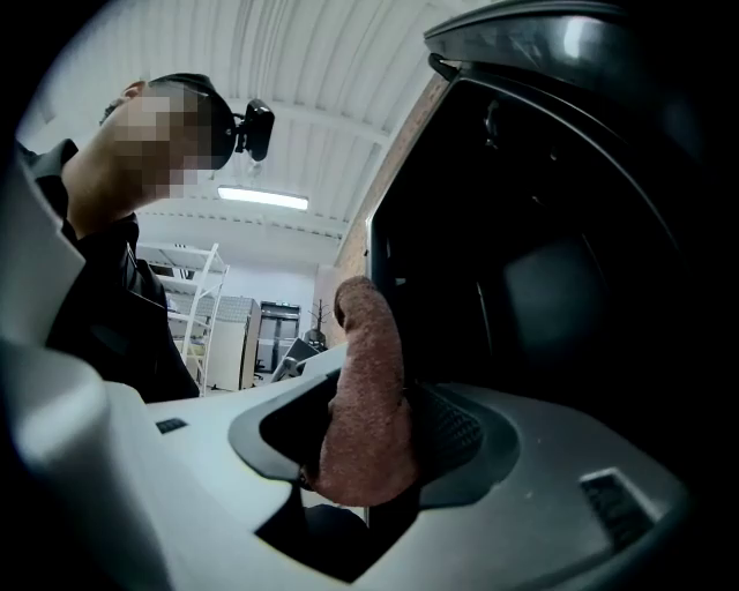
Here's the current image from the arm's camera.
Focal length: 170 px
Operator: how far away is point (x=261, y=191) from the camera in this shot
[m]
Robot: 1.68 m.
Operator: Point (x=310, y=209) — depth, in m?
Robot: 2.47 m.
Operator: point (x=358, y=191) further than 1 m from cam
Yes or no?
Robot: Yes.
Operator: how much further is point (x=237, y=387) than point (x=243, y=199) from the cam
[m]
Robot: 0.60 m.
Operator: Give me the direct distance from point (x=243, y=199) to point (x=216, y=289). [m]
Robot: 1.34 m.
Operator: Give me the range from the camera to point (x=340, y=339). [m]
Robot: 2.02 m.
